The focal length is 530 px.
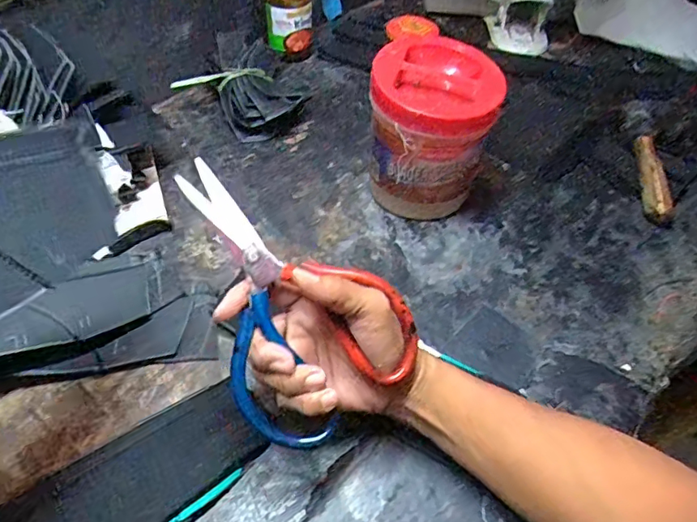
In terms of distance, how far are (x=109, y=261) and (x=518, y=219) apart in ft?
1.324

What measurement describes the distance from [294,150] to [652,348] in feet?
1.363

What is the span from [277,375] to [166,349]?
0.481 ft

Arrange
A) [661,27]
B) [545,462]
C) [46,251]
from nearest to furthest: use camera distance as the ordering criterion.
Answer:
[46,251]
[545,462]
[661,27]

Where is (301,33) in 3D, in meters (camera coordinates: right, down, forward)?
(-0.063, -0.306, 0.709)

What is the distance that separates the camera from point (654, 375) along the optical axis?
0.439 meters

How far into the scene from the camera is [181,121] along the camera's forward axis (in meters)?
0.641

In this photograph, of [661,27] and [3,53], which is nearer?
[3,53]

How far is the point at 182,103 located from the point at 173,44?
86 mm

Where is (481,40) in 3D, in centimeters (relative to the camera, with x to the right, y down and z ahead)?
(20.9, -34.6, 82.5)

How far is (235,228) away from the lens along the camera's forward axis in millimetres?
343

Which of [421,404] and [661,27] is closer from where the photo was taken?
[421,404]

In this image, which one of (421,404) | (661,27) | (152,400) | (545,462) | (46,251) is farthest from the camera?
(661,27)

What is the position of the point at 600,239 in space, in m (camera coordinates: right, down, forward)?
(0.265, -0.023, 0.555)

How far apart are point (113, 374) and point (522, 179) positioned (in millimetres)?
448

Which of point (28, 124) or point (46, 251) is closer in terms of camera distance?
point (46, 251)

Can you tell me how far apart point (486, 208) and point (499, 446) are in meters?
0.285

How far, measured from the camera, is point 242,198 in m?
0.567

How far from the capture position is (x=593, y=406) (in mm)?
423

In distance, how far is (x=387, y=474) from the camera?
37.3 cm

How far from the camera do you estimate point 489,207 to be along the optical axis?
0.556 metres

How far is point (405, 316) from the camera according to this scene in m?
0.343

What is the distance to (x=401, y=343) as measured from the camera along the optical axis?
1.122ft
